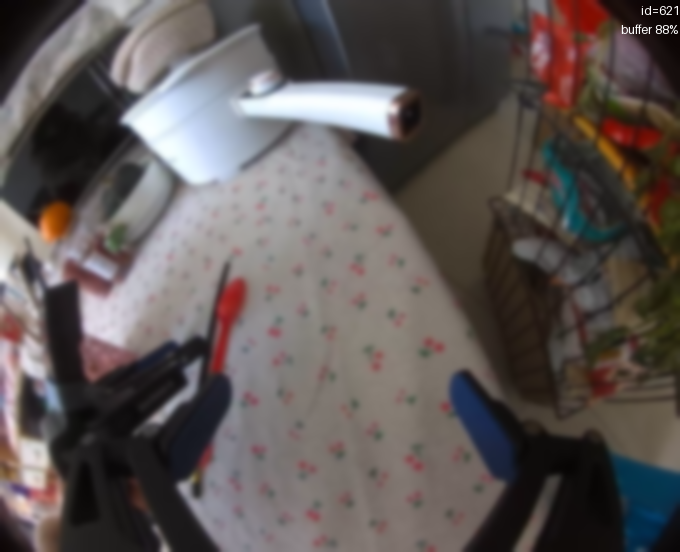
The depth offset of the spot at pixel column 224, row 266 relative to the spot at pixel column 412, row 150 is -268 millimeters.
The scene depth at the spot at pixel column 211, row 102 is 204 millimeters.
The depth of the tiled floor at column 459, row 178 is 568 millimeters.
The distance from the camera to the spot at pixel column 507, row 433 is 62 millimeters.
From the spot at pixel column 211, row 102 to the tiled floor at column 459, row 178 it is 581 millimeters.
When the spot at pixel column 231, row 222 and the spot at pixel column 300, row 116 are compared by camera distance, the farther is the spot at pixel column 231, row 222.
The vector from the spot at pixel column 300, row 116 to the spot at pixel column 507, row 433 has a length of 257 millimeters.
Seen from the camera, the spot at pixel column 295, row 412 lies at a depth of 182 millimeters.
